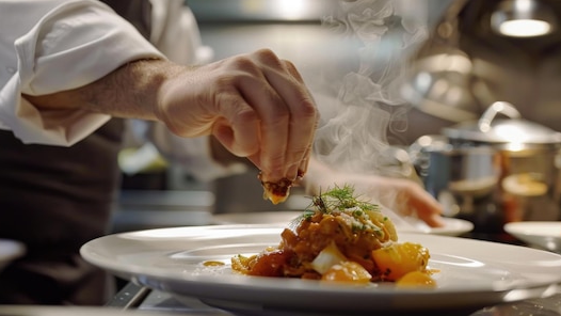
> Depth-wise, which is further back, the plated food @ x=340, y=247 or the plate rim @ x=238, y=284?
the plated food
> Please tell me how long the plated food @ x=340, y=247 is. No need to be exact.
12 cm
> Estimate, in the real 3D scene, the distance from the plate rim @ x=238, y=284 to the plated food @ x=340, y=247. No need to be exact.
13 cm
